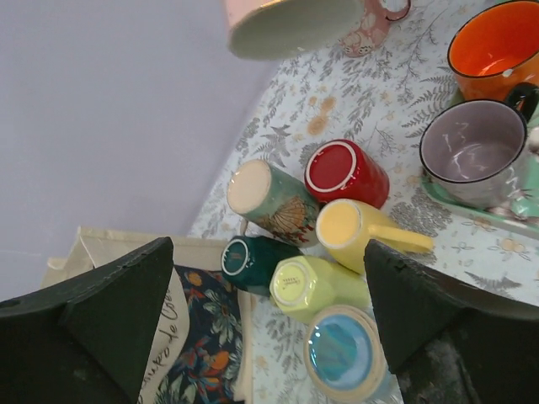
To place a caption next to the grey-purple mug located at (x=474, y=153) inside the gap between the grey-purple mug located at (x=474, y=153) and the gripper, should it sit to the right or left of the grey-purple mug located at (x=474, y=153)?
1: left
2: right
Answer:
1
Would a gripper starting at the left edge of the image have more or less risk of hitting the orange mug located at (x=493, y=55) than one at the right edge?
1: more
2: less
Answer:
2
